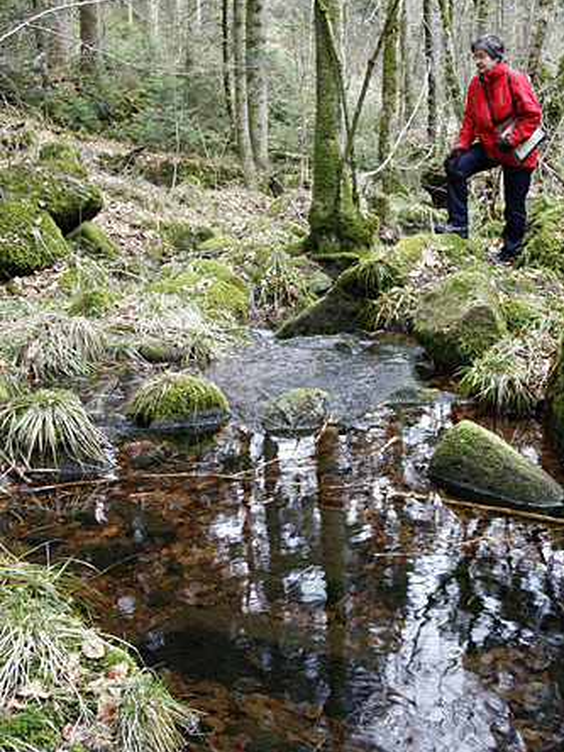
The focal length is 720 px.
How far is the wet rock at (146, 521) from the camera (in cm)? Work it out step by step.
Endpoints: (117, 505), (171, 542)
Actual size ≈ 42.2 cm
Apparent size = √((171 - 117)² + (542 - 505)²) = 65 px
Distance = focal length × actual size / apparent size = 720 × 42.2 / 65 = 467.4 cm
